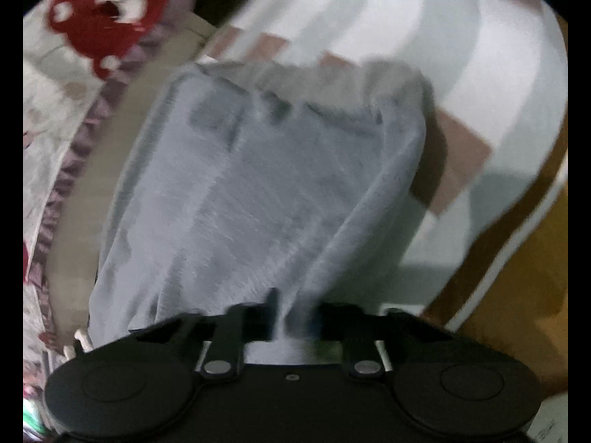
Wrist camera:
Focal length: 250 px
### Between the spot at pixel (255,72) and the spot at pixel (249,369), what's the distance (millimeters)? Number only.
273

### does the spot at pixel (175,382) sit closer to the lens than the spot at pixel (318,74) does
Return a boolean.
true

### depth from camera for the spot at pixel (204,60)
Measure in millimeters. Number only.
328

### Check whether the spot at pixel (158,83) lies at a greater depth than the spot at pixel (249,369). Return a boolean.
true

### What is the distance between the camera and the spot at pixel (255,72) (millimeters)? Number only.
227

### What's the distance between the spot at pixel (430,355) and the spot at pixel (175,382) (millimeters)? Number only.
66

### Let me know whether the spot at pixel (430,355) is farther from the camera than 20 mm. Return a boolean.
true

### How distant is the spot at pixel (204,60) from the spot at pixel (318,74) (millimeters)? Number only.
268

